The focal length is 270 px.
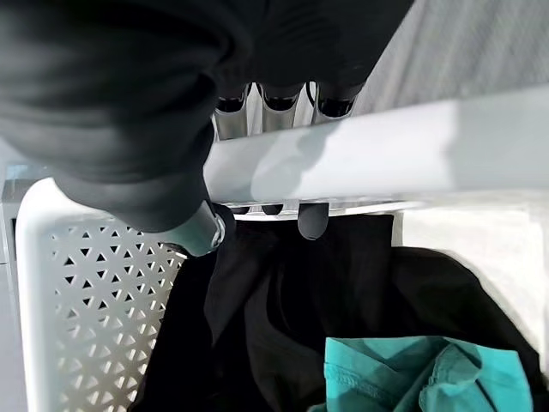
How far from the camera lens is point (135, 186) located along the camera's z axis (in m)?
0.06

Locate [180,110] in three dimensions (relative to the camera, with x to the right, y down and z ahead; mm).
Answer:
(-16, -22, 55)

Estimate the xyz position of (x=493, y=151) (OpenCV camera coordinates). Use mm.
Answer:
(56, -16, 65)

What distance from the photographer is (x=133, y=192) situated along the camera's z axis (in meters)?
0.06

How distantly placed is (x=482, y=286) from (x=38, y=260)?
0.835 feet

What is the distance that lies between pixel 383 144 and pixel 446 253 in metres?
0.14

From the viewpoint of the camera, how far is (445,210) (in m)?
0.17

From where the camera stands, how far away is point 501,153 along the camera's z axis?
0.07 metres

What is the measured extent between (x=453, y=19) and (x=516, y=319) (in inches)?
25.13

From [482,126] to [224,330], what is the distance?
181 millimetres

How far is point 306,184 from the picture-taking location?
88 mm

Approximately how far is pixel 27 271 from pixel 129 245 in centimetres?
5.3

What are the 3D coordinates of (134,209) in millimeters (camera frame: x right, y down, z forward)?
(-32, -2, 68)

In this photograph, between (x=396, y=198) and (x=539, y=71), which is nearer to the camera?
(x=396, y=198)

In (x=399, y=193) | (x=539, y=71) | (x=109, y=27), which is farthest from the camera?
(x=539, y=71)

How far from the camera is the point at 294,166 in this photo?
0.282ft

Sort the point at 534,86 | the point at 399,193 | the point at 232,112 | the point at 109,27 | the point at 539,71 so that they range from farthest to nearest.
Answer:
1. the point at 539,71
2. the point at 232,112
3. the point at 399,193
4. the point at 534,86
5. the point at 109,27

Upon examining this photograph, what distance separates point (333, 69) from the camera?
0.08 m

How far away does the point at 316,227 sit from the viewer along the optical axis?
0.424ft

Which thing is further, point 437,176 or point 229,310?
point 229,310

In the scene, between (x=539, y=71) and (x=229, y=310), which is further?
(x=539, y=71)

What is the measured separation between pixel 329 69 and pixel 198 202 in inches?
2.08

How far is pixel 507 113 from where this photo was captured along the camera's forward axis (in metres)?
0.06
